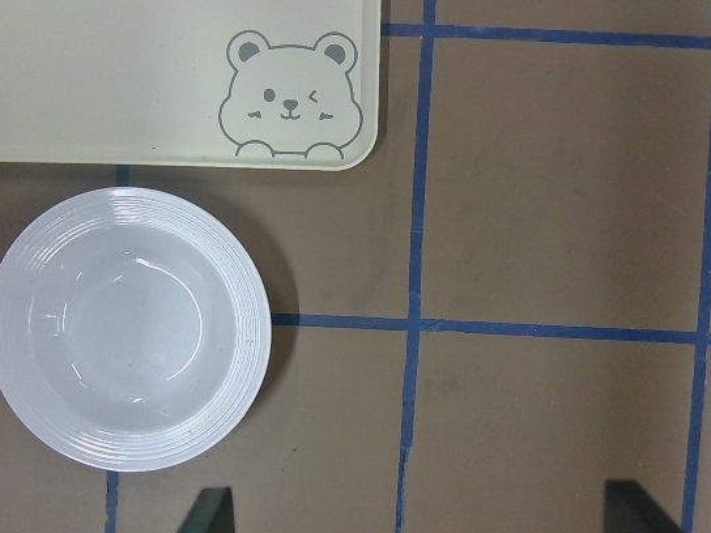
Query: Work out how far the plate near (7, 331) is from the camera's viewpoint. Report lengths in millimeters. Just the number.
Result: 482
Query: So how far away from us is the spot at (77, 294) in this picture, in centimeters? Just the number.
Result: 49.7
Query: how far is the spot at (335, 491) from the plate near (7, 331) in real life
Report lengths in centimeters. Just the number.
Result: 29.2
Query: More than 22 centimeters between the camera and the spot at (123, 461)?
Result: Yes.
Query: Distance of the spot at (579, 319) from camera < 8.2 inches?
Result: No.
